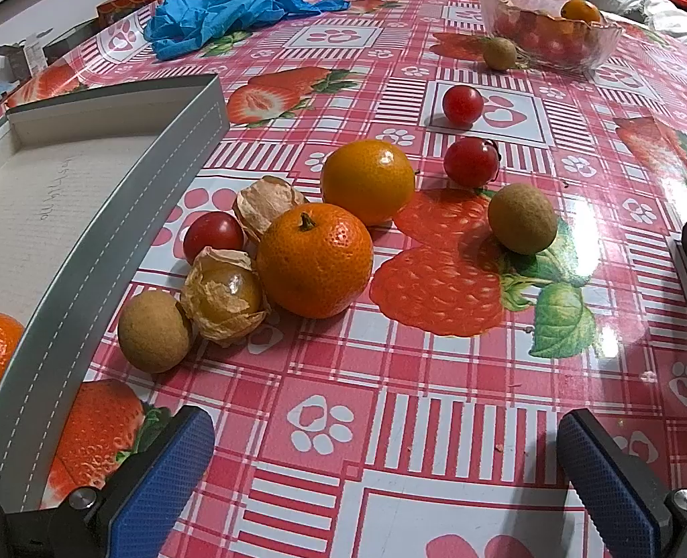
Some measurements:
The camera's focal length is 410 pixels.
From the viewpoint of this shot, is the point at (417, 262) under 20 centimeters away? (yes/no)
yes
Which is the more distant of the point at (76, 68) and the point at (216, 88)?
point at (76, 68)
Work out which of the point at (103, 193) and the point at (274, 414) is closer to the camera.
point at (274, 414)
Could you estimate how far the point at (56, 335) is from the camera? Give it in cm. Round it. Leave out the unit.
11
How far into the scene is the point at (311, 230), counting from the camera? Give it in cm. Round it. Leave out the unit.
12
